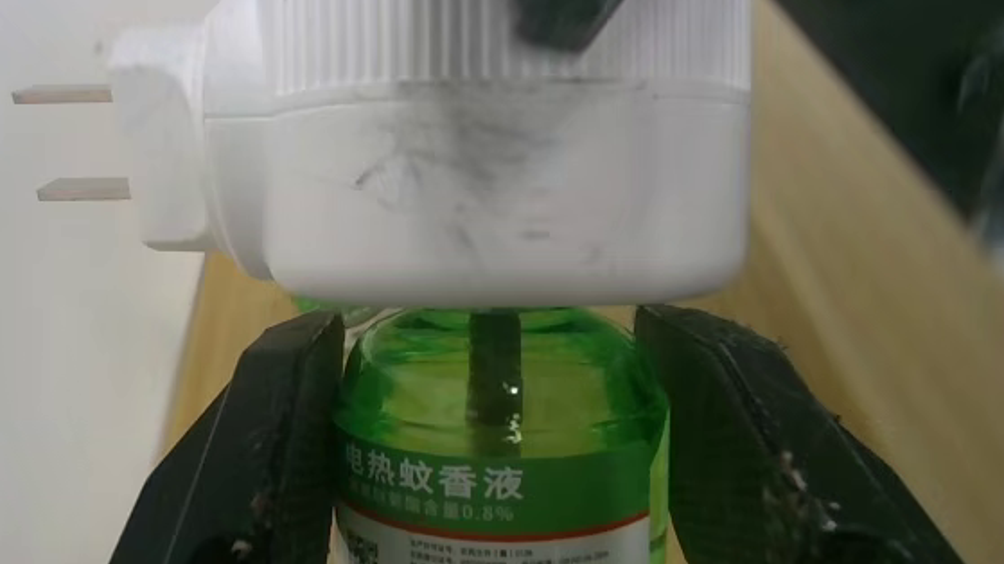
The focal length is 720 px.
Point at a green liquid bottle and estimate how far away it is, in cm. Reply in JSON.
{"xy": [503, 433], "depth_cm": 7.2}
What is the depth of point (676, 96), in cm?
6.3
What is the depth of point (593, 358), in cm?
7.8
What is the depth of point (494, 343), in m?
0.075
